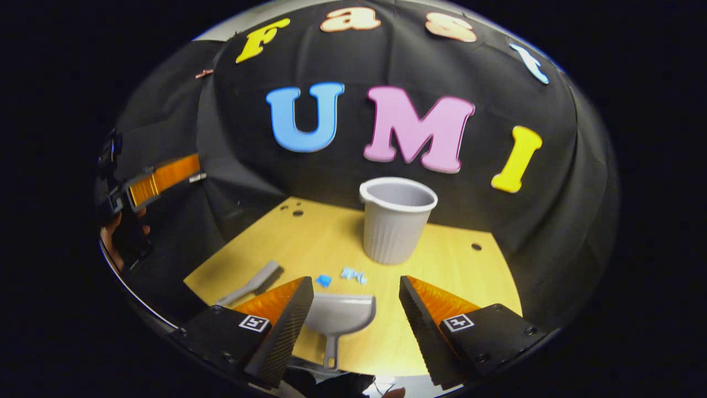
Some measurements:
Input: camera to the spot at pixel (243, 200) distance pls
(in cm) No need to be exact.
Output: The spot at pixel (243, 200) sits 66 cm from the camera.
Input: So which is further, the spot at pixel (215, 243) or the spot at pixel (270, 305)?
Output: Of the spot at pixel (215, 243) and the spot at pixel (270, 305), the one farther from the camera is the spot at pixel (215, 243).
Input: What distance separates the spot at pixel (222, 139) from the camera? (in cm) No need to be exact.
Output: Seen from the camera, the spot at pixel (222, 139) lies at a depth of 50 cm.
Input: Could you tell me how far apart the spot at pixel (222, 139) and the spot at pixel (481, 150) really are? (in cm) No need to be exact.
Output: The spot at pixel (222, 139) and the spot at pixel (481, 150) sit about 87 cm from each other.
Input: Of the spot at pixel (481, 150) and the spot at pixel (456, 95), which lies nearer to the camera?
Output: Between the spot at pixel (456, 95) and the spot at pixel (481, 150), the nearer to the camera turns out to be the spot at pixel (456, 95).
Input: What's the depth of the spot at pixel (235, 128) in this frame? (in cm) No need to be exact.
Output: The spot at pixel (235, 128) appears at a camera distance of 50 cm.
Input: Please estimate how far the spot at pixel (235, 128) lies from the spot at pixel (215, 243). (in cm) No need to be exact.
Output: The distance from the spot at pixel (235, 128) to the spot at pixel (215, 243) is 67 cm.
